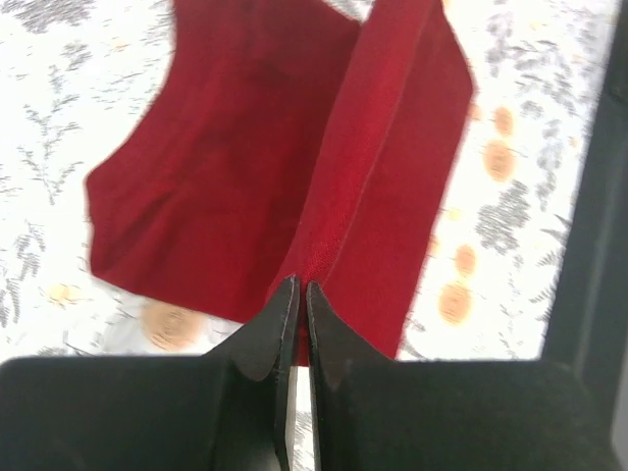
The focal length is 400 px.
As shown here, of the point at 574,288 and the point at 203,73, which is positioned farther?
the point at 574,288

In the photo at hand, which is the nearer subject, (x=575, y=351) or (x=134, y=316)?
(x=134, y=316)

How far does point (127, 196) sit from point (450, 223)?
0.869 ft

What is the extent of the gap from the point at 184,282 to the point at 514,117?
351 millimetres

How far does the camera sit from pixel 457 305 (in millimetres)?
357

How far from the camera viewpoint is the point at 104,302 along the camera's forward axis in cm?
25.0

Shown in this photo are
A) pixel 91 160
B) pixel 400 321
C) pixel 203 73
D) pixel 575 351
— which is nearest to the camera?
pixel 91 160

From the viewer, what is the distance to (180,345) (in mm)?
266

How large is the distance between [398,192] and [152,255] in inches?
7.73

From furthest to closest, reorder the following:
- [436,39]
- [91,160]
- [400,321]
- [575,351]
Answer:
[575,351]
[436,39]
[400,321]
[91,160]

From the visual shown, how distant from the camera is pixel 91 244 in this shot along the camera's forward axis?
0.249 meters

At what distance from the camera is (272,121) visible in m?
0.296

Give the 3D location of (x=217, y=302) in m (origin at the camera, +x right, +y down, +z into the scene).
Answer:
(-0.066, 0.046, 0.273)

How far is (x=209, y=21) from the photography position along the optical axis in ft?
0.939

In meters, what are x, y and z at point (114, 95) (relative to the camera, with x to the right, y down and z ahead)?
(-0.133, -0.093, 0.262)

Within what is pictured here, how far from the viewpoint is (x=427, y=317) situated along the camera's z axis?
34.4 centimetres

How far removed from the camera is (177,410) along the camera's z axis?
3.0 centimetres

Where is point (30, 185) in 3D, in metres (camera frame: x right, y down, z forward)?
(-0.175, -0.031, 0.240)

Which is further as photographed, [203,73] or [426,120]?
[426,120]

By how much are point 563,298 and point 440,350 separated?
162 mm

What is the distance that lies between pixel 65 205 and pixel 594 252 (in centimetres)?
49.7

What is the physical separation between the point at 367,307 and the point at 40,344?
22.1 cm

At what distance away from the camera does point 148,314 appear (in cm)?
26.0
